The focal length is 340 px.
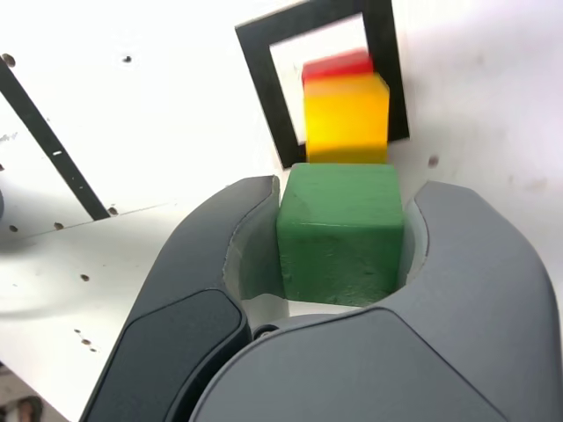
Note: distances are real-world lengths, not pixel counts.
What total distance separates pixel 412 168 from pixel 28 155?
31.8 cm

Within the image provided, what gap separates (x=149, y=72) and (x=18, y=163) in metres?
0.156

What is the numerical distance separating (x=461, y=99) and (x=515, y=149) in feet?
0.190

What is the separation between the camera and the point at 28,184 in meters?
0.307

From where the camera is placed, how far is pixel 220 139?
266 millimetres

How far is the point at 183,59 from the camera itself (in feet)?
0.777

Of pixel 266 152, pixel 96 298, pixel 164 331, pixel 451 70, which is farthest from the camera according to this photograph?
pixel 96 298

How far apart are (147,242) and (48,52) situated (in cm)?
17.2

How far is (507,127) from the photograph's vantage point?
0.785ft

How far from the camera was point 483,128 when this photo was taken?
24.1cm

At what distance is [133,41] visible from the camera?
0.767 ft

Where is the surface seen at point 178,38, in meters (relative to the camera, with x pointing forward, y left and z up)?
(0.230, 0.068, 0.117)

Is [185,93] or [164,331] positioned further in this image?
[185,93]

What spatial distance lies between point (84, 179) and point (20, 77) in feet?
0.288

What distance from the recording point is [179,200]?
0.300 metres

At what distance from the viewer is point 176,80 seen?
0.804ft

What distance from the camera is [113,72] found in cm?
24.6

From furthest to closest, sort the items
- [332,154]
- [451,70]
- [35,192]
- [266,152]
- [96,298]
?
1. [96,298]
2. [35,192]
3. [266,152]
4. [451,70]
5. [332,154]

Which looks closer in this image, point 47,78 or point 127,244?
point 47,78

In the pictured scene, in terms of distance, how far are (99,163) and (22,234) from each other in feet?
0.443

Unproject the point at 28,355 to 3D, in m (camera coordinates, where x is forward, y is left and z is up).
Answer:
(0.462, 0.340, -0.196)

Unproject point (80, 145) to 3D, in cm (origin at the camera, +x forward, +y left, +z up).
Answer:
(28.1, 16.3, 5.4)

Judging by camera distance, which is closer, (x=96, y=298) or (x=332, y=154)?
(x=332, y=154)
